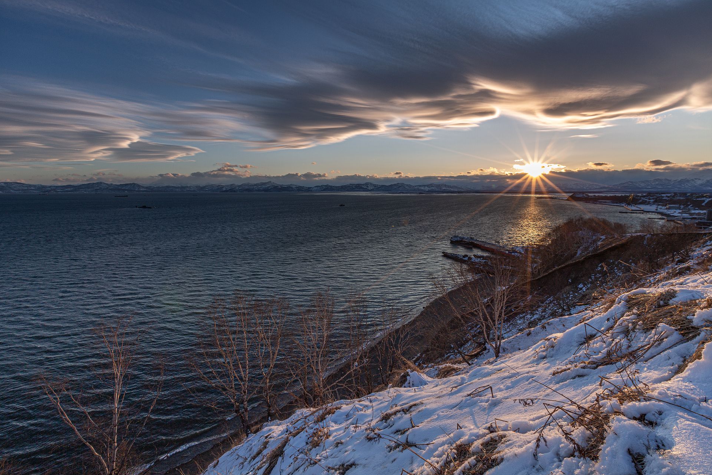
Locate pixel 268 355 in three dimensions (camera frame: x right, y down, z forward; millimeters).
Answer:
(-6653, 9016, 25576)

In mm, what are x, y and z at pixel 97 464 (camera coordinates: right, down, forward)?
(-12965, 11437, 16807)

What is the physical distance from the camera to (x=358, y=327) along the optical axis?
86.6 ft

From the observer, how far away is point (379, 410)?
7.98m

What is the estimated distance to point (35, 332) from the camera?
29.4 meters

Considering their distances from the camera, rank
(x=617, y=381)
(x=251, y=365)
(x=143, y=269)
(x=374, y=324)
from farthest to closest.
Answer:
(x=143, y=269)
(x=374, y=324)
(x=251, y=365)
(x=617, y=381)

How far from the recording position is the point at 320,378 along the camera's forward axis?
15.1m

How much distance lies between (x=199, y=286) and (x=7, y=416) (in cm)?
2292

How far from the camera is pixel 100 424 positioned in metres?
18.4

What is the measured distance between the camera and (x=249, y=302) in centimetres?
3355

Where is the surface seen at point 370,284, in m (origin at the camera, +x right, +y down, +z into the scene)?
(1.93, 6.20, 43.83)

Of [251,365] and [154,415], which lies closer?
[154,415]

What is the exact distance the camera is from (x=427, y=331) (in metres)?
29.0

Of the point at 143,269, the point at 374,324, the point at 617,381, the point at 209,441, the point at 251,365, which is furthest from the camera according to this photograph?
the point at 143,269

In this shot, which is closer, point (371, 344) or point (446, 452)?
point (446, 452)

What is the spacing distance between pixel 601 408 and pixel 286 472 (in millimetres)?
5957

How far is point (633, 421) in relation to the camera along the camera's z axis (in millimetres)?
3713

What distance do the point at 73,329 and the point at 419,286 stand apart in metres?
36.1

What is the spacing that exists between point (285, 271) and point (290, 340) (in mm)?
24180

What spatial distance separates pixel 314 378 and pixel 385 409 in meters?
7.63

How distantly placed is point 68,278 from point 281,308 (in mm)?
36208

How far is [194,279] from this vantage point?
149 ft

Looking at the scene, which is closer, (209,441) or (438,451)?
(438,451)
